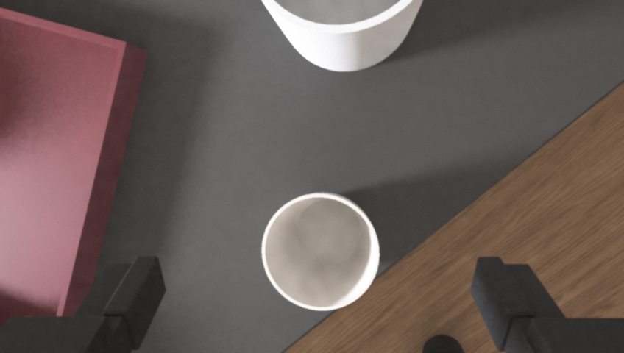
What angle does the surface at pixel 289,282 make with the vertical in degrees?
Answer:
5
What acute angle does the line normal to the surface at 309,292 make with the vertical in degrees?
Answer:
85
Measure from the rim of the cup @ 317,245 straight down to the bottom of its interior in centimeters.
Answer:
5
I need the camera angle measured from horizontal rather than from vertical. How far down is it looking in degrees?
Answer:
82
